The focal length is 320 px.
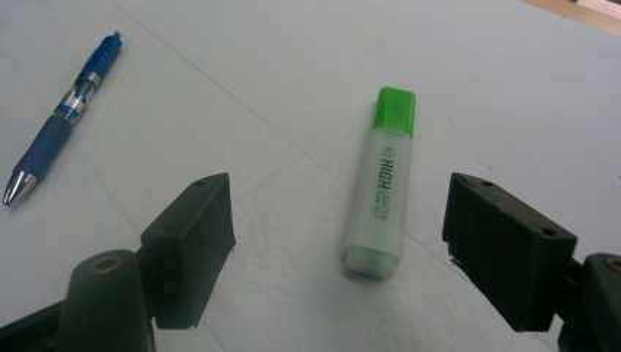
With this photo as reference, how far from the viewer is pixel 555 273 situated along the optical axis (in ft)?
0.22

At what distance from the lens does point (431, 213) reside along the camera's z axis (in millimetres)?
164

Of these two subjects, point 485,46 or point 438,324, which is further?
point 485,46

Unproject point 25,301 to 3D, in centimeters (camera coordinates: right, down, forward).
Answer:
(-11.7, 5.2, 13.0)

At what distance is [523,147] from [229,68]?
203 mm

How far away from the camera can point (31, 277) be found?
0.14m

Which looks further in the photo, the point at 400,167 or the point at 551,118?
the point at 551,118

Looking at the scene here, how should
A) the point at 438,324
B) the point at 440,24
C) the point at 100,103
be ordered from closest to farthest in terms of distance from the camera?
the point at 438,324
the point at 100,103
the point at 440,24

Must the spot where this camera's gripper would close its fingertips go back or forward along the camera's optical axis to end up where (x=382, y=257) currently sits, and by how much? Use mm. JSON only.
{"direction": "forward", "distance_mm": 22}

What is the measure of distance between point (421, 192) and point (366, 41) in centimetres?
14.7

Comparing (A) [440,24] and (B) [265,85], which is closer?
(B) [265,85]

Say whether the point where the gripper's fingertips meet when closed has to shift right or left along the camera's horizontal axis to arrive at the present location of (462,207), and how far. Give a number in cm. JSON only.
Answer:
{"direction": "right", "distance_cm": 3.4}

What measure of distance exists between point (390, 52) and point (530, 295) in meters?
0.22

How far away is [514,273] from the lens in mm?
71

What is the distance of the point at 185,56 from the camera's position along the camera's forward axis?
0.24 meters

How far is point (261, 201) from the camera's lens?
16.4 cm

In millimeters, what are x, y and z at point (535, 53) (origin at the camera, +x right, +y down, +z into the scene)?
(185, -100, 259)

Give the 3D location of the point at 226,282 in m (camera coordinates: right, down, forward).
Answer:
(-0.036, 0.047, 0.138)

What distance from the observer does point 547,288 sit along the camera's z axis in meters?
0.07

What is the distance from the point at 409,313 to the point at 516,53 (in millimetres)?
237

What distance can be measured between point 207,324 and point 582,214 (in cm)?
19.6

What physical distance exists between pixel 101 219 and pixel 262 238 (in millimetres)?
79

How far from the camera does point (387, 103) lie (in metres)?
0.19

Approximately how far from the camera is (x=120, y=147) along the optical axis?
0.18 m

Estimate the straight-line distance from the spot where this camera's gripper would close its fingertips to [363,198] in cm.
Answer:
4.4

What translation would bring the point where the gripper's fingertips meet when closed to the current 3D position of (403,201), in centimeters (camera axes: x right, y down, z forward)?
(3.6, 0.6, 4.1)

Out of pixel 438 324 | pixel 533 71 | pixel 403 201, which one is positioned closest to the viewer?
pixel 438 324
